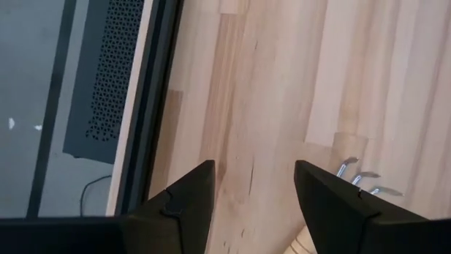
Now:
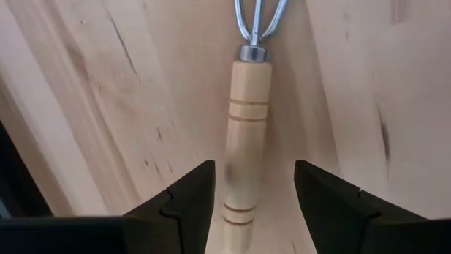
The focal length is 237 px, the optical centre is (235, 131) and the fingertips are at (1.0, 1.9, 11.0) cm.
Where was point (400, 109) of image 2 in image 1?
out of view
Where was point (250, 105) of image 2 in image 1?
[306, 251]
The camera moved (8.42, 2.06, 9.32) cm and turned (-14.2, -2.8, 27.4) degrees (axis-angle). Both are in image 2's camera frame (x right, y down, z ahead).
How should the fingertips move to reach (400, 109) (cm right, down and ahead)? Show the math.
In image 1: out of view, so can't triangulate
Depth by eye ≈ 10.5 cm
Right of the camera = (x - centre x) * depth / focal length = (400 - 235) * 10.5 / 237 = 7.3 cm
Down from the camera = (y - centre y) * depth / focal length = (109 - 131) * 10.5 / 237 = -1.0 cm
From the fingertips = (right, down, depth) - fingertips = (7.3, -1.0, 10.5) - (1.0, 1.9, 11.0) = (6.3, -2.9, -0.5) cm
Between the fingers? no
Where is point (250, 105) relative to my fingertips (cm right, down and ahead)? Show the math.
In image 1: (306, 251)
Lens distortion: small
With the camera's turn undone = (306, 251) rotated by (14.2, 2.8, -27.4) degrees = (345, 143)
Disparity in x = 345 - 250 = 95 px
Pixels from centre = 345 - 235 = 110 px
Depth = (focal length * move right - pixels from centre * move ahead) / disparity = (237 * 8.42 - 110 * 9.32) / 95 = (1995.54 - 1025.2) / 95 = 970.34 / 95 = 10.2 cm
Right of the camera = (x - centre x) * depth / focal length = (250 - 235) * 10.2 / 237 = 0.6 cm
Down from the camera = (y - centre y) * depth / focal length = (105 - 131) * 10.2 / 237 = -1.1 cm
From the fingertips = (right, down, depth) - fingertips = (0.6, -1.1, 10.2) - (1.0, 1.9, 11.0) = (-0.4, -3.0, -0.8) cm
Between the fingers? no
